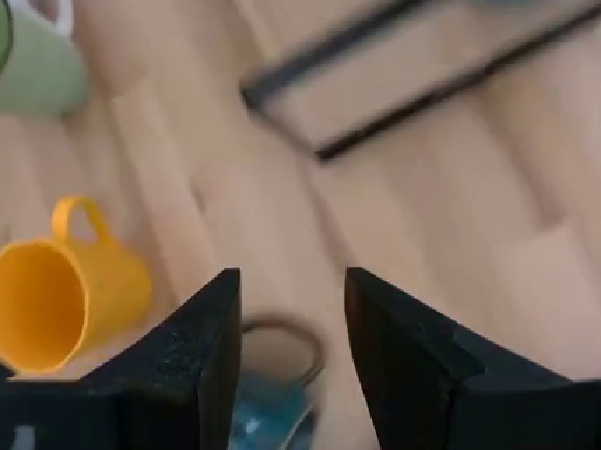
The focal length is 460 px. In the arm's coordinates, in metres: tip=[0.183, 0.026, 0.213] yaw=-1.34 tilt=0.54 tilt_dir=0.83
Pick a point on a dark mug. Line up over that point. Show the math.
Dark mug: at (267, 422)
Going straight down, the gripper lands at: (370, 256)
Error right in the picture ≈ -0.054 m
Error up in the picture ≈ -0.096 m
Picture right, in the arm's axes = (cos(yaw), sin(yaw)) = (cos(-1.34), sin(-1.34)) = (0.229, -0.973)
Picture up, in the arm's axes = (-sin(yaw), cos(yaw)) = (0.973, 0.229)
Move = error right · picture right + error up · picture up = -0.054 · (0.229, -0.973) + (-0.096) · (0.973, 0.229) = (-0.106, 0.031) m
New position = tip + move = (0.183, 0.026) + (-0.106, 0.031) = (0.077, 0.057) m
Length of the move = √((-0.106)² + 0.031²) = 0.110 m
Lined up already (within 0.02 m)? 0.110 ≥ 0.02, so no
